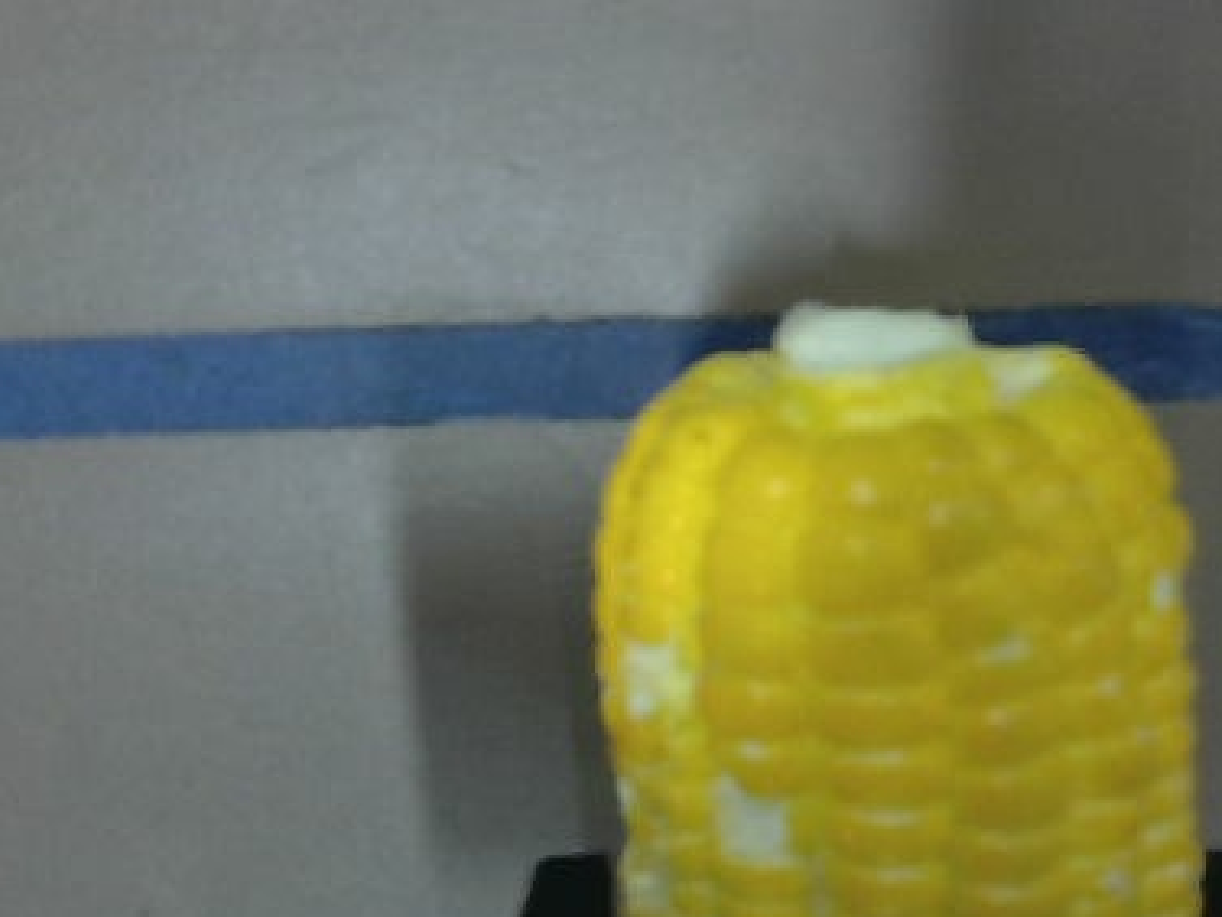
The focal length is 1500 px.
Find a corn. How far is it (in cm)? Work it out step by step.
Pixel: (892, 547)
Endpoints: (612, 738), (1191, 738)
Apparent span = 1191 - 612 = 579 px
Actual span ≈ 4.5 cm
Distance from the camera = focal length · actual span / apparent span = 1500 · 4.5 / 579 = 11.7 cm
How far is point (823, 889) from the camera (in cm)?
11.2
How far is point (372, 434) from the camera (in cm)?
15.0
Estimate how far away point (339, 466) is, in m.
0.151
